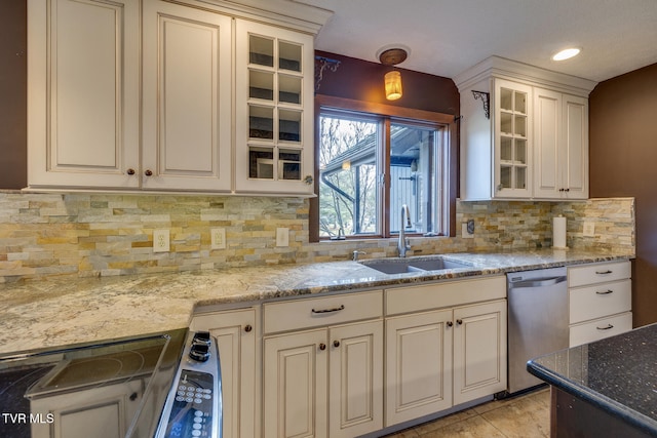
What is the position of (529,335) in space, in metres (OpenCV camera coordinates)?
(1.29, 0.75, 1.93)

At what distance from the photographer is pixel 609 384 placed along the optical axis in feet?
2.10

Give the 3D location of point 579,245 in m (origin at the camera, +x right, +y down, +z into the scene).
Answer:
(2.31, 0.25, 2.78)

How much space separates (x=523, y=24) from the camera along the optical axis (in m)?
1.79

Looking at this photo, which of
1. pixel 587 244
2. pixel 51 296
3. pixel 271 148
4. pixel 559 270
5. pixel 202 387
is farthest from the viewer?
pixel 587 244

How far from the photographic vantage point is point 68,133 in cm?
128

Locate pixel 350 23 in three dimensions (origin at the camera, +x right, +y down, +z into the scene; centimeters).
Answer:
(13, -116, 178)

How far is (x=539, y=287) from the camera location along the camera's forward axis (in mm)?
1957

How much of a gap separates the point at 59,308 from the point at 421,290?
61.8 inches

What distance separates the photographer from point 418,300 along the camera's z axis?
5.29 feet

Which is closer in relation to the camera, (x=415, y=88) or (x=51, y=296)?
(x=51, y=296)

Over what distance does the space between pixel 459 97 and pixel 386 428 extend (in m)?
2.47

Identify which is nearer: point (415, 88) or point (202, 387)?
point (202, 387)

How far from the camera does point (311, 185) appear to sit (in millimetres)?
1709

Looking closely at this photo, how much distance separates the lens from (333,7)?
5.41 feet

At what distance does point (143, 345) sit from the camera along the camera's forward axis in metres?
0.84

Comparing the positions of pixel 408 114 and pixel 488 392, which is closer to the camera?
pixel 488 392

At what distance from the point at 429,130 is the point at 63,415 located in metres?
2.66

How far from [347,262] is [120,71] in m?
1.58

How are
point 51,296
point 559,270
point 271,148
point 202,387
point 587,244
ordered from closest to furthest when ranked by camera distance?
point 202,387
point 51,296
point 271,148
point 559,270
point 587,244

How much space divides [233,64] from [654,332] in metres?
1.94

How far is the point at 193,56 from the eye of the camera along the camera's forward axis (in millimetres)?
1460

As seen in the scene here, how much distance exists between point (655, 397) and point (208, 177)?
1.62 m
